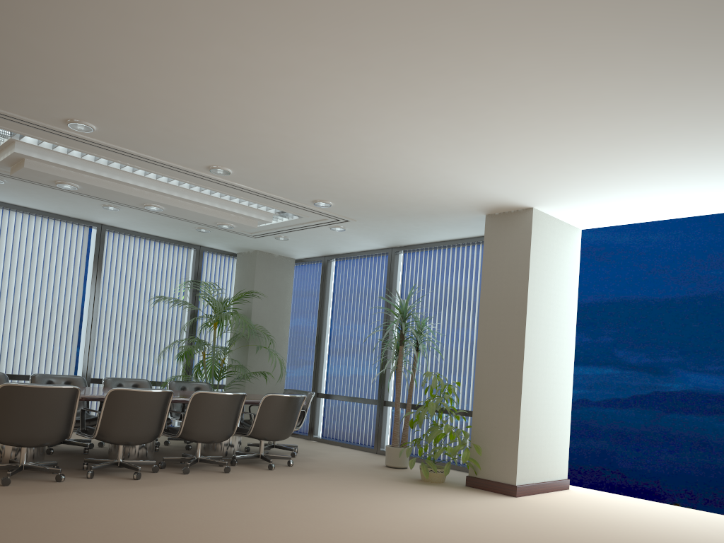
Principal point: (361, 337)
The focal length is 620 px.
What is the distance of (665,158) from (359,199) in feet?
10.1

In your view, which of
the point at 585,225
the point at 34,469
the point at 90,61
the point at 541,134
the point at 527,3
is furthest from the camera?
the point at 585,225

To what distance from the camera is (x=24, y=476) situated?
5572 mm

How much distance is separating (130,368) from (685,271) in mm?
27898

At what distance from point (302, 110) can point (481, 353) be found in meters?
3.45

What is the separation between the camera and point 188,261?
33.6 ft

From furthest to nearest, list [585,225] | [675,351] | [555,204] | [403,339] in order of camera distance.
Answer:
[675,351] > [403,339] > [585,225] > [555,204]

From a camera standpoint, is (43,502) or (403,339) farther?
(403,339)

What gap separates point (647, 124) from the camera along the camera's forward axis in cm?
438

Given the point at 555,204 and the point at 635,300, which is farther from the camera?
the point at 635,300

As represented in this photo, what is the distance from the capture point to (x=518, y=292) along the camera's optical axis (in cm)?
664

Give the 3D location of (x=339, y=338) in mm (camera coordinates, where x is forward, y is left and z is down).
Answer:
(10071, 371, 8)

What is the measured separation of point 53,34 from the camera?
3.76 m

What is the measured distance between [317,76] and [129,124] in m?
1.95

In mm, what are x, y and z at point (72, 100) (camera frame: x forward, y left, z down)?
(4714, 2189, -1798)

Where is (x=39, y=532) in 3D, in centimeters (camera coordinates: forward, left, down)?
(393, 203, 122)

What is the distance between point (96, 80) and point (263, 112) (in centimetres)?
116

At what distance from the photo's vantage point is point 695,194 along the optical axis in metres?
5.79

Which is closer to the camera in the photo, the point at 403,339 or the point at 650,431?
the point at 403,339

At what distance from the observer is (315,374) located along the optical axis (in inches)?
402

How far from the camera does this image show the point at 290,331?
11.1 meters

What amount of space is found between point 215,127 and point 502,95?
2.32 meters

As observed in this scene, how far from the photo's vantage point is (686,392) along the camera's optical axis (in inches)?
1151
